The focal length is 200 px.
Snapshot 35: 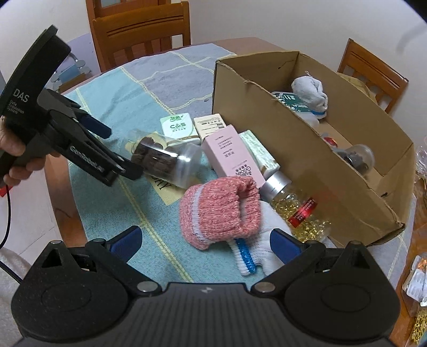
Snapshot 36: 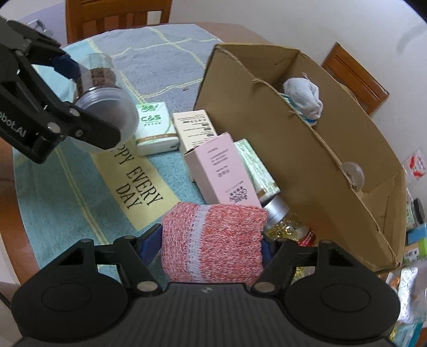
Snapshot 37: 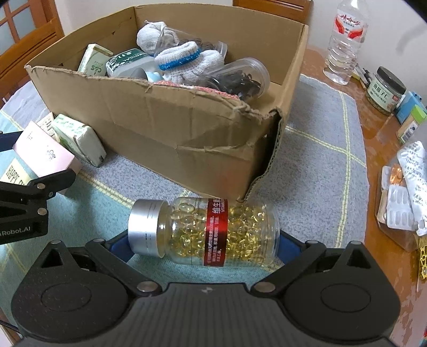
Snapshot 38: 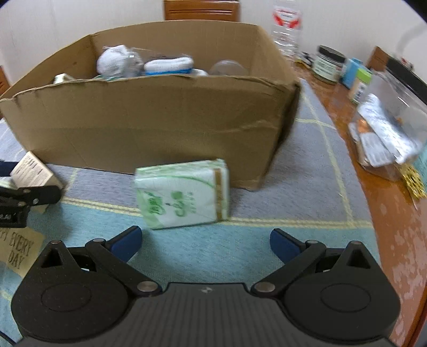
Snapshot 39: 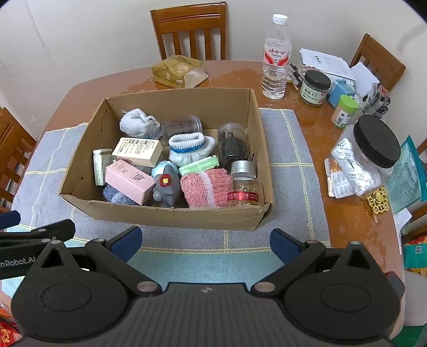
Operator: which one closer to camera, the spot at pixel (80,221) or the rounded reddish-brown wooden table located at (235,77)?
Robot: the spot at pixel (80,221)
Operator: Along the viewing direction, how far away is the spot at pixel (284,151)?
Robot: 0.369 m
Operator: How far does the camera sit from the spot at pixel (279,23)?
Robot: 0.282 m
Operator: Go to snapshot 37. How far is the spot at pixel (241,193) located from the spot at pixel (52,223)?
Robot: 0.181 m
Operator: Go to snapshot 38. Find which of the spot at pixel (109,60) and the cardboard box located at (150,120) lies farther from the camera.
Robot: the spot at pixel (109,60)
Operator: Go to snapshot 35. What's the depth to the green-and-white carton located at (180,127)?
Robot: 0.273 m
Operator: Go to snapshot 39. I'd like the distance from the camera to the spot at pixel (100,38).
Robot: 0.809 m
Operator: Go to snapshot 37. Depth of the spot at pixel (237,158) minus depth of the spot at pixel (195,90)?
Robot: 0.021 m
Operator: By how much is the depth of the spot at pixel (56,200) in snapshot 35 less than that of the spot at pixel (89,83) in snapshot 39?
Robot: 0.358 m
